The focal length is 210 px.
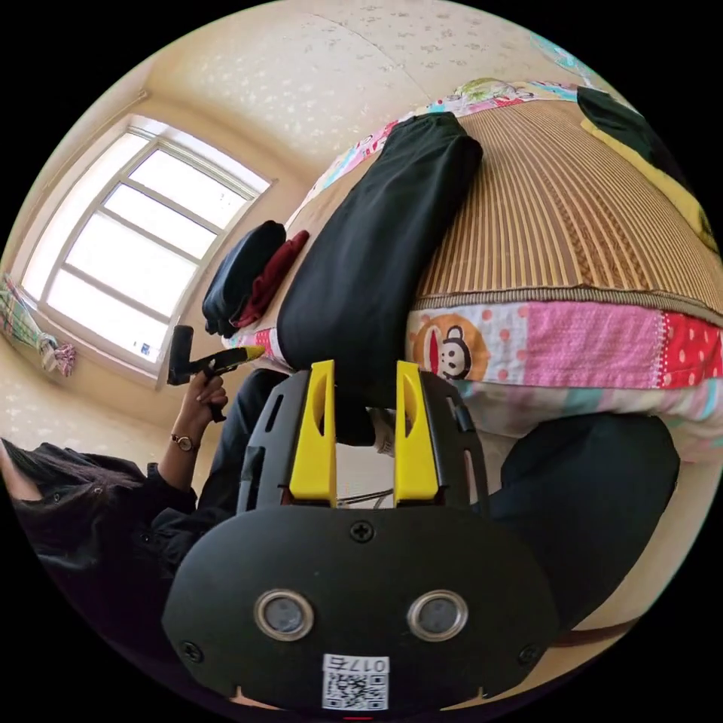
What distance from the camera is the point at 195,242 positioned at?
47.42 inches

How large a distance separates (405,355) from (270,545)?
195 millimetres

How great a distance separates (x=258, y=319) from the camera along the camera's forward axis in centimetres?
57.0

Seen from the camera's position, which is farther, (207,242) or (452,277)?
(207,242)

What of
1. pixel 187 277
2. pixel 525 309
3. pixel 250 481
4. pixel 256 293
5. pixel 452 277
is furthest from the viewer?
pixel 187 277

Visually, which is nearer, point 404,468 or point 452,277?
point 404,468

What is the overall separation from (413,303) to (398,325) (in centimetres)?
2.7

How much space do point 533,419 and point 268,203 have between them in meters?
2.100

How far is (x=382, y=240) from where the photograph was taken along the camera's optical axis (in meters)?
0.227

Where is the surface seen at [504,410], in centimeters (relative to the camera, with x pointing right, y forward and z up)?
(13.6, 17.3, -3.9)

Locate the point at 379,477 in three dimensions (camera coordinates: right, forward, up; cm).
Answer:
(7.8, 84.9, -47.5)

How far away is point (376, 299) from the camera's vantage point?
0.214 meters

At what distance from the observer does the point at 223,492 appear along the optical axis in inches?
11.76

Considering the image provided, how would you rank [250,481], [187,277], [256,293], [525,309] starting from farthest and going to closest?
[187,277] → [256,293] → [525,309] → [250,481]

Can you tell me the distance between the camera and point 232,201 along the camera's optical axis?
1311 millimetres

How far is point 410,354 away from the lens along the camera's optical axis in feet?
0.680

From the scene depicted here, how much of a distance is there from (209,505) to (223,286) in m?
0.518

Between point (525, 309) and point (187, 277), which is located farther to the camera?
point (187, 277)

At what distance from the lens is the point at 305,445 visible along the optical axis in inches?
2.83

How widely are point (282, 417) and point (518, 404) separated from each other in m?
0.185

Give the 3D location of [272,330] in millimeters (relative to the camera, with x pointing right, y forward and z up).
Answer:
(-198, 438, 84)

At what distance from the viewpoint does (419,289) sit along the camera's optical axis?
19.6 centimetres

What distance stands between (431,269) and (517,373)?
5.13 inches
